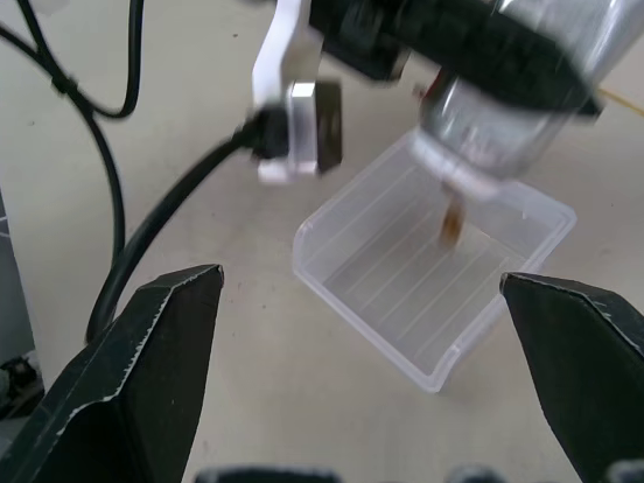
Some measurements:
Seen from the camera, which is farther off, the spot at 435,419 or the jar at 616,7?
The spot at 435,419.
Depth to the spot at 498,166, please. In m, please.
0.175 meters.
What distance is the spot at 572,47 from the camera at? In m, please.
0.151 meters.
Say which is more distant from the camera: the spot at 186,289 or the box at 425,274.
The box at 425,274.
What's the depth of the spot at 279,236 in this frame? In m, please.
0.281 meters.
